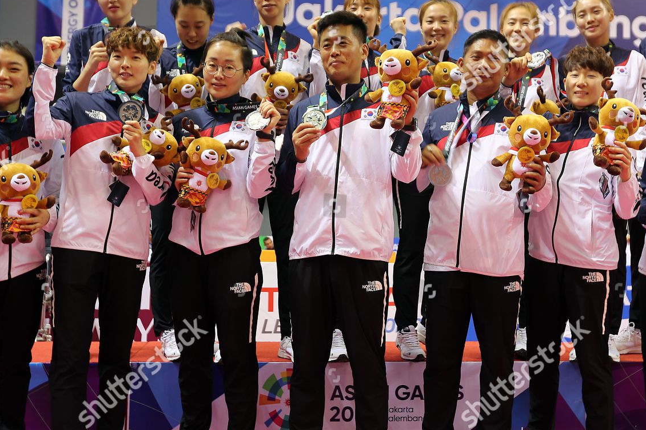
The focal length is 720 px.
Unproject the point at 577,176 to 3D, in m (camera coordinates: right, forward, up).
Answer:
(1.37, 3.87, 0.21)

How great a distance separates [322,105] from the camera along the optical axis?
3721 mm

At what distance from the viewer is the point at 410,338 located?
4.51 meters

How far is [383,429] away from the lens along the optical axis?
3.60 metres

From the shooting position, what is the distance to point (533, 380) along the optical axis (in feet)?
13.3

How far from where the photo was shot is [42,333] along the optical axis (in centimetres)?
605

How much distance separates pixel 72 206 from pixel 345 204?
4.45 feet

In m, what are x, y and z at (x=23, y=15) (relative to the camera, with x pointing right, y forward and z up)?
(-5.52, 13.39, 3.70)

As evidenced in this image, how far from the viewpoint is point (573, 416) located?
4553 mm

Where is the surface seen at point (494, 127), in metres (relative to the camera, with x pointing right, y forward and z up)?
(0.91, 3.81, 0.47)

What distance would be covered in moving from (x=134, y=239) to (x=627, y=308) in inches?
247

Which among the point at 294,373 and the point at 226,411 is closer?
the point at 294,373

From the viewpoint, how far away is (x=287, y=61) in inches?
183

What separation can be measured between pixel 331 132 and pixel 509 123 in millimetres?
911

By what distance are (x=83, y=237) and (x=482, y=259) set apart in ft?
6.53

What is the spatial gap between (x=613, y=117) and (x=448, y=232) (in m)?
1.03

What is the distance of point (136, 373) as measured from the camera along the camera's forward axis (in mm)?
4328

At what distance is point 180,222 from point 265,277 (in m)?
3.35

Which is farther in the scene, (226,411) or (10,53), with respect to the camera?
(226,411)

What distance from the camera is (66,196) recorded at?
364 centimetres

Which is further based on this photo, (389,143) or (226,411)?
(226,411)
